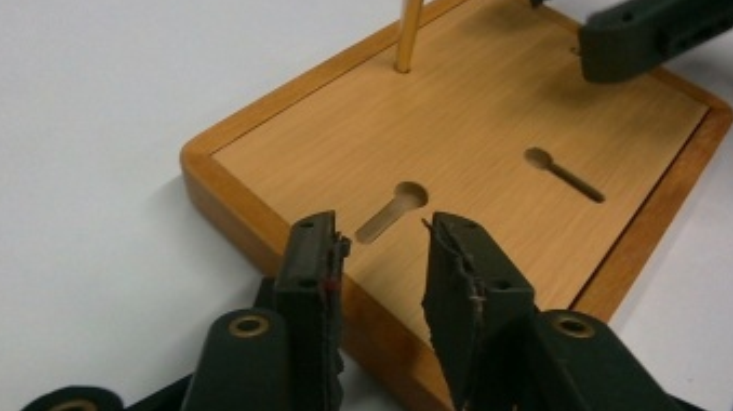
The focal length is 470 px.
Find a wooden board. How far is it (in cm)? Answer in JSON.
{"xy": [364, 128], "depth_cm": 14.9}
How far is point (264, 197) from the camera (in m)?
0.129
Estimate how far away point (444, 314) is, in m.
0.083
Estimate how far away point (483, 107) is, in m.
0.161
